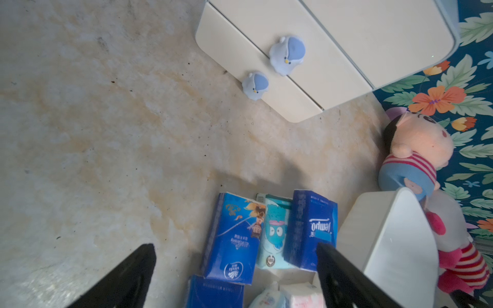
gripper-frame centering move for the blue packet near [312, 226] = Right by 7.5 cm and down by 5.3 cm.
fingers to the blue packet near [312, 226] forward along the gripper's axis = 6.5 cm.
